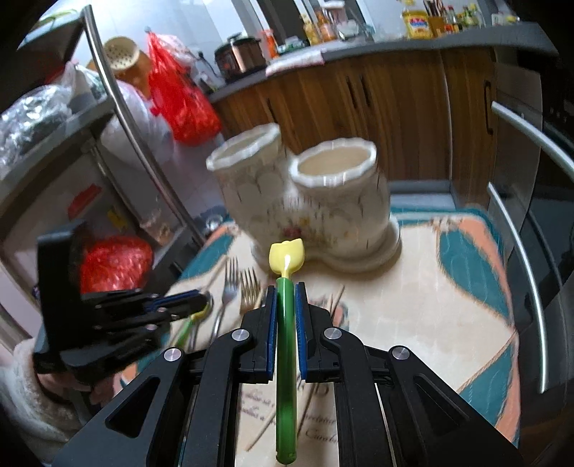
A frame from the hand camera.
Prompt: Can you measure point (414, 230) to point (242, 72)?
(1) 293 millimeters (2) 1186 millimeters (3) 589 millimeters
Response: 2

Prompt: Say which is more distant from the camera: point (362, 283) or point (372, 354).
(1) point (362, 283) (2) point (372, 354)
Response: 1

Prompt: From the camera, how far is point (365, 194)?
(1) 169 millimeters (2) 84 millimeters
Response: 1

